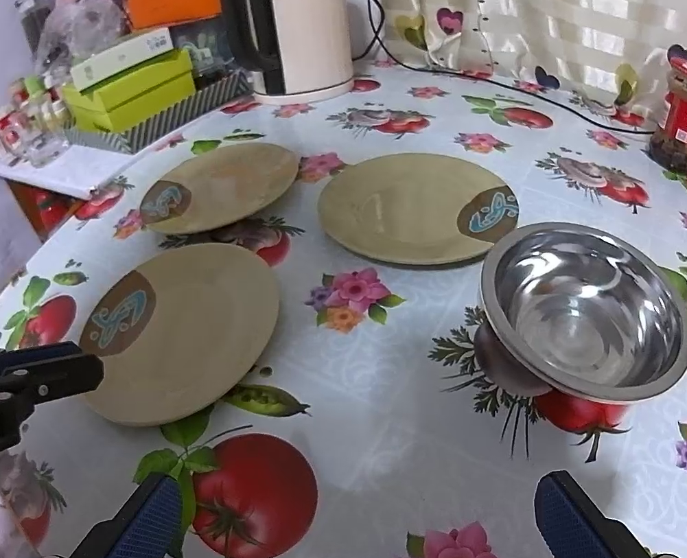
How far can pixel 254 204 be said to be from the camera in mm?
341

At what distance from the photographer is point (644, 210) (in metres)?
0.320

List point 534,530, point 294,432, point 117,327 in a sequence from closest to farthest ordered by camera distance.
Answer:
point 534,530 < point 294,432 < point 117,327

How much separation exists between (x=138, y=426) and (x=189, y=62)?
0.543 m

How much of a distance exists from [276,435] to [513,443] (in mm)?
121

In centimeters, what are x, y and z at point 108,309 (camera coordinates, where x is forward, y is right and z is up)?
(27.7, -17.3, -1.6)

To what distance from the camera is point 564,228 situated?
0.788ft

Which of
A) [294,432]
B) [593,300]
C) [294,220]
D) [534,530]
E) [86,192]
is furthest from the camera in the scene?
[86,192]

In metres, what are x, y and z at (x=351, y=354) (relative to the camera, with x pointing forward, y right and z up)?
(0.237, 0.005, -0.043)

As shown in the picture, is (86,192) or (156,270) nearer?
(156,270)

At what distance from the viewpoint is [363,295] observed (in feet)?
0.882

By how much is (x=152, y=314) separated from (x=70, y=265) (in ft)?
0.504

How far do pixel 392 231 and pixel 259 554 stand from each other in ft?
0.738

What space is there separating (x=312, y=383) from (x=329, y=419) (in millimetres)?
25

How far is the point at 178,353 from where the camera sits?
249mm

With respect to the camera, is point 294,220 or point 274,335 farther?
point 294,220

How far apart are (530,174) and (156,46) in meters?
0.508

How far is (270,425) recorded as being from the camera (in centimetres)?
20.9

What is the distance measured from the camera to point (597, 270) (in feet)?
0.762

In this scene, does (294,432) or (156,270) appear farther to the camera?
(156,270)

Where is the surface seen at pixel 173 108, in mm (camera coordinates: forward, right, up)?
(532, -236, 249)

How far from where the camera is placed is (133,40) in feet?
1.560

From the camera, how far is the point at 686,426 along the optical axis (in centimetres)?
17.3
